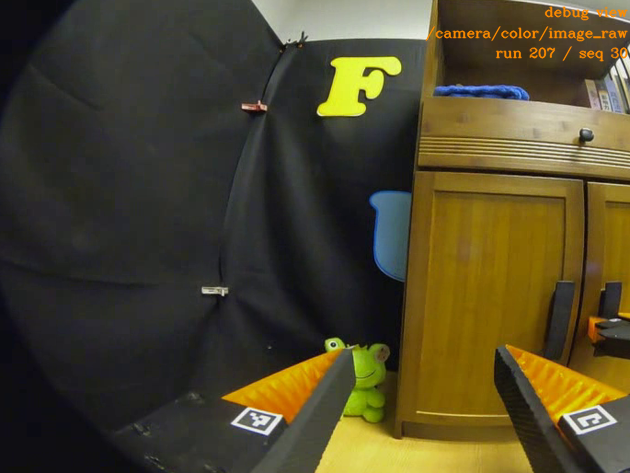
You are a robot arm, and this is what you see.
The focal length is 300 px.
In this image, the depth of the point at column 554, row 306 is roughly 30.4 centimeters.
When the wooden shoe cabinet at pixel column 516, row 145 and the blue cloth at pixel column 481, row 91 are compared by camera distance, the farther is the blue cloth.
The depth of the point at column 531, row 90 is 63.1 centimeters.
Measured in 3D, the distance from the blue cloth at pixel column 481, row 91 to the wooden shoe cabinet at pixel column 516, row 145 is 16.8 centimeters.
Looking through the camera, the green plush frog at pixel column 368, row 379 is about 56.4 centimeters away.
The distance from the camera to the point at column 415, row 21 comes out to 93.5 centimeters.
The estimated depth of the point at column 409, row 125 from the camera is 89.0 centimeters.
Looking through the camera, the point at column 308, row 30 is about 108.0 centimeters away.
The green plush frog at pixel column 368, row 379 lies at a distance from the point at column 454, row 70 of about 107.3 centimeters.
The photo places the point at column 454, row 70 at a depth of 76.8 centimeters.
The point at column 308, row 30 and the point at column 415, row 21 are 50.3 centimeters apart.
